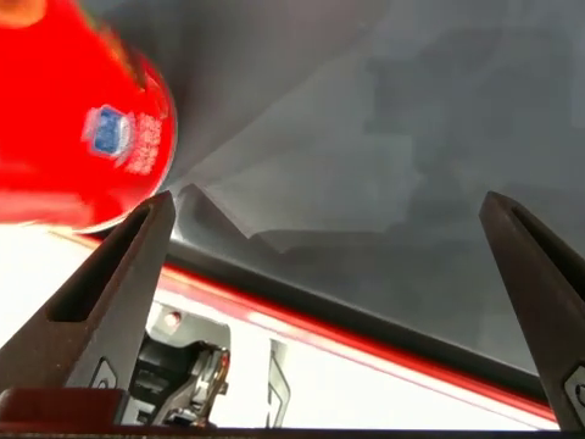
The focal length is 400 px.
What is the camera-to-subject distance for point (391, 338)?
0.133m

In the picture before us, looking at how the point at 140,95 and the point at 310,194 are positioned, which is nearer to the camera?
the point at 140,95

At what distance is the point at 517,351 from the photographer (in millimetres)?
129

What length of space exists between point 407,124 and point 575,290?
0.068 meters

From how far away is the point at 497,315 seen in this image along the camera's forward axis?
0.420ft

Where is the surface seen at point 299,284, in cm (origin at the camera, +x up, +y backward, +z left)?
(-2.2, -13.1, -0.2)

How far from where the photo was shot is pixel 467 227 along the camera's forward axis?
0.129 metres

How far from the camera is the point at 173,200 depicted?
12.9 centimetres

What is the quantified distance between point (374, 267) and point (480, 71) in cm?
7.2

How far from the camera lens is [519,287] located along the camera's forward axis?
10.1 cm

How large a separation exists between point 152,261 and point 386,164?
0.077 metres

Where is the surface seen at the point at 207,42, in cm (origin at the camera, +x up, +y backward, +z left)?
(5.9, -13.2, 2.8)

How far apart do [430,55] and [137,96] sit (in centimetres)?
9.1

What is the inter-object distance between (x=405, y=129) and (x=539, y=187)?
4.7cm

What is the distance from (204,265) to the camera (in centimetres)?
13.3

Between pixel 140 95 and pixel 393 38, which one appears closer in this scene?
pixel 140 95

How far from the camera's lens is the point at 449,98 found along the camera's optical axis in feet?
0.423

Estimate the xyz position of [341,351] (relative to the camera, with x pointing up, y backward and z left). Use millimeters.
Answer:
(-45, -137, -17)

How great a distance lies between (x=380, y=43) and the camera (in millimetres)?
130

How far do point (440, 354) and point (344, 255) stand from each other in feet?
0.153
